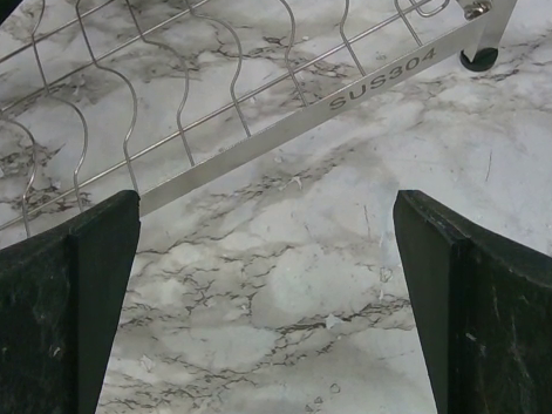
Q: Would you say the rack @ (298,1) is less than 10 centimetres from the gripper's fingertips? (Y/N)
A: N.
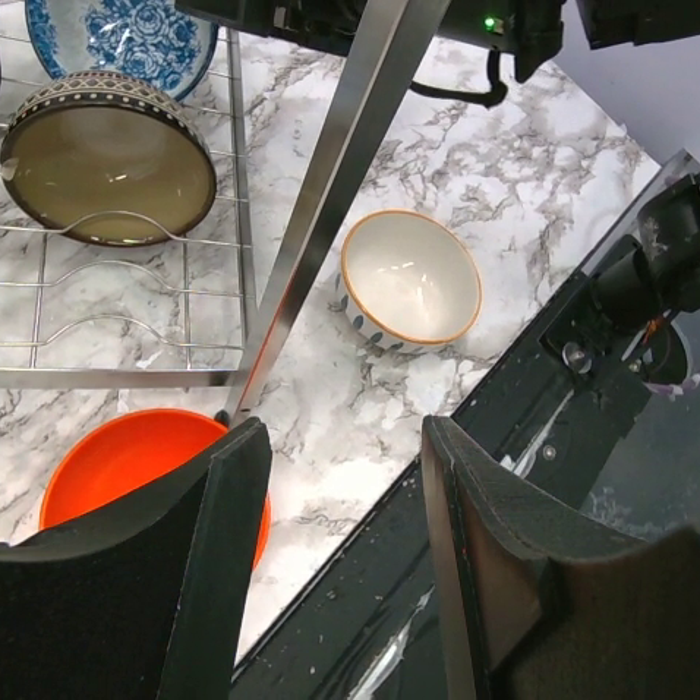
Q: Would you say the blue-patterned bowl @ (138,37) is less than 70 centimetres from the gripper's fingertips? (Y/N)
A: Y.
